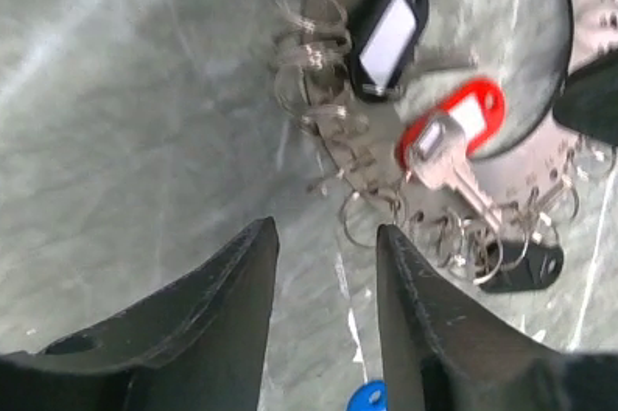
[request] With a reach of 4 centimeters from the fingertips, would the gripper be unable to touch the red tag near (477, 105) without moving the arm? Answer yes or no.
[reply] Yes.
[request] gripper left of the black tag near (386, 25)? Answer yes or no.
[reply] Yes.
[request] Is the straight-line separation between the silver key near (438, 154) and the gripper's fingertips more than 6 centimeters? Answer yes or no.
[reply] Yes.
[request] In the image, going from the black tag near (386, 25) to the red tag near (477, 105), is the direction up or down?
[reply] Down.
